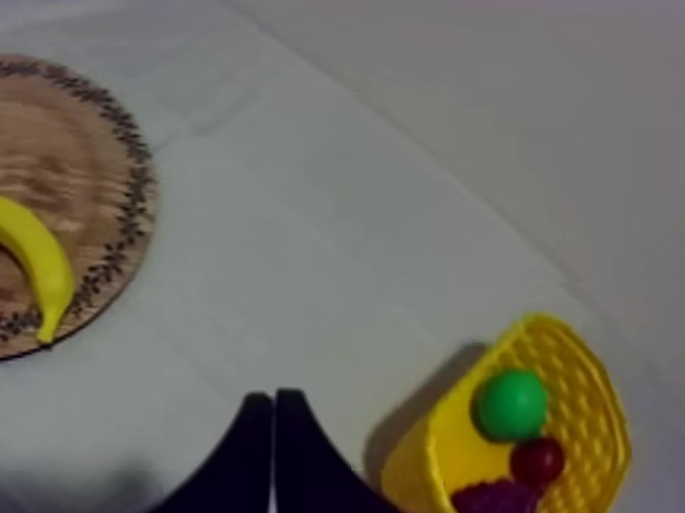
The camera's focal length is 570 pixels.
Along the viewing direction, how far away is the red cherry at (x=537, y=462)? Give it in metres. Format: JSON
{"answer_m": 0.460}

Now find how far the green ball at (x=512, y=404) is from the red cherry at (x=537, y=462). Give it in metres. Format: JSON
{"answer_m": 0.064}

